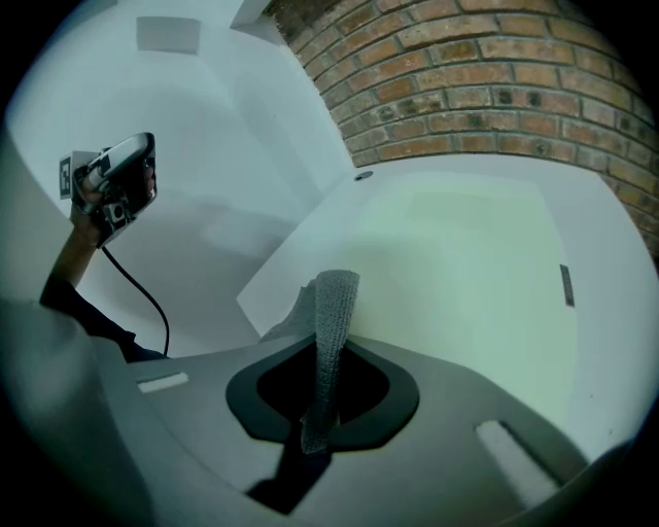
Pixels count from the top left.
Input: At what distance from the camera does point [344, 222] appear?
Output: 0.340 metres
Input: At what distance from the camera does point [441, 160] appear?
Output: 0.332 metres
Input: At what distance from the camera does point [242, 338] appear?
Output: 0.427 metres
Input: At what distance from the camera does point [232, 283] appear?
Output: 0.379 metres
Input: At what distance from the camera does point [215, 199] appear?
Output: 0.305 metres
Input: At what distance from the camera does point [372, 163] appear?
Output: 0.508 metres
